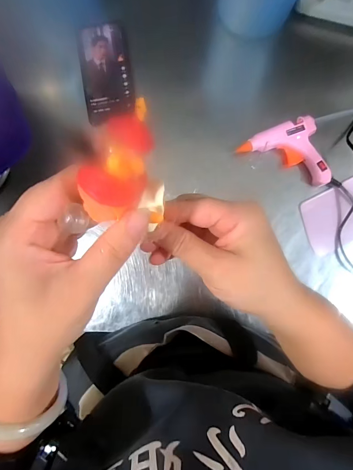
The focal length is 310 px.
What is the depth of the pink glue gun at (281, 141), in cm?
46.2
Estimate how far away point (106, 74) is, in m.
0.47
